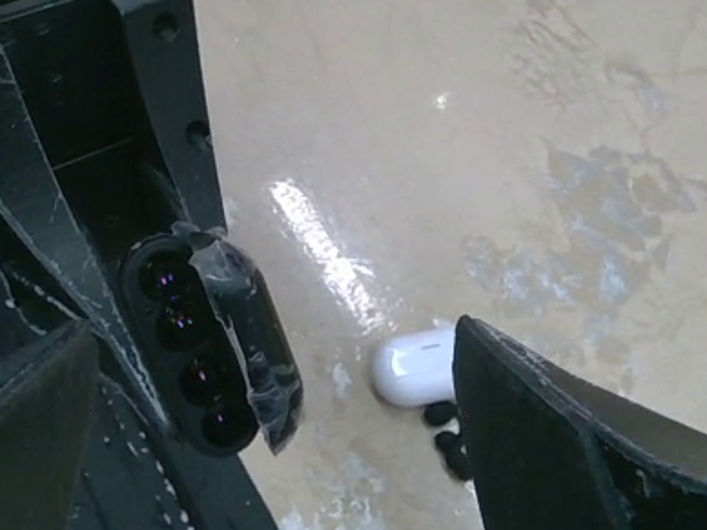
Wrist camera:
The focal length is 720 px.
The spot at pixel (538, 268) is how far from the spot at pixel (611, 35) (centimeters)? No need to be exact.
18

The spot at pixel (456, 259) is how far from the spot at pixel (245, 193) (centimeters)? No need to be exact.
14

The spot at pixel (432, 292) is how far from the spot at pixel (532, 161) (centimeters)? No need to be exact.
11

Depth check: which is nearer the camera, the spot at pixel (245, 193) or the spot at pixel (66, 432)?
spot at pixel (66, 432)

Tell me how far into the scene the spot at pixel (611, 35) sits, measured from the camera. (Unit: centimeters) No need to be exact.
51

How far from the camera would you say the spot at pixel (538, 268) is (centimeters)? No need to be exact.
44

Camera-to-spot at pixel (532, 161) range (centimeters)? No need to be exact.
47

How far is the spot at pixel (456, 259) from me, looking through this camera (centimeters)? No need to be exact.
45

